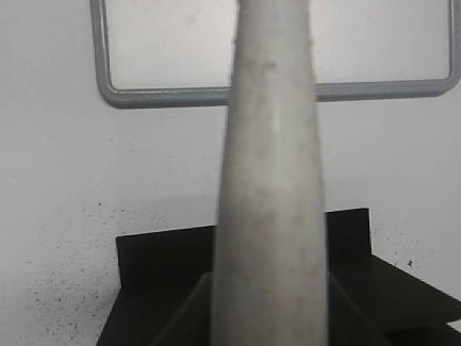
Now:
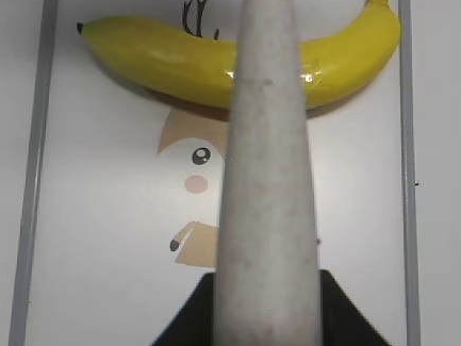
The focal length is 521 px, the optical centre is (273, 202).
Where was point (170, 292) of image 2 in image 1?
[235, 18]
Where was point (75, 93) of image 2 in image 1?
out of view
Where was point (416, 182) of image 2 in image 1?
out of view
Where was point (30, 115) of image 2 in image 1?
out of view
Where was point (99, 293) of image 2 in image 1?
[170, 20]
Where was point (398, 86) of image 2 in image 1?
out of view
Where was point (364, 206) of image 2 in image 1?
out of view
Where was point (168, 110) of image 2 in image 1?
out of view
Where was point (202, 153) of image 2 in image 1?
out of view
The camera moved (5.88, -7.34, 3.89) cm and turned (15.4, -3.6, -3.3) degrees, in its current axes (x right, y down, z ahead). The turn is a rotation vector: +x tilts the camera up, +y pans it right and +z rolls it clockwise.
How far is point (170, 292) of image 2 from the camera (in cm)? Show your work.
In image 1: (235, 18)
Lens distortion: small
Without the rotation = (235, 18) rotated by (-15.4, 3.6, 3.3) degrees = (275, 164)
Disparity in y = 164 - 292 = -128 px
Pixels from centre = 164 - 202 = -38 px
Depth = (focal length * move down - pixels from centre * move ahead) / disparity = (521 * (-7.34) - (-38) * 3.89) / (-128) = (-3824.14 - (-147.82)) / (-128) = -3676.32 / (-128) = 28.7 cm
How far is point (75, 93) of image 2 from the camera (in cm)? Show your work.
In image 1: out of view, so can't triangulate
Estimated depth: about 30.5 cm
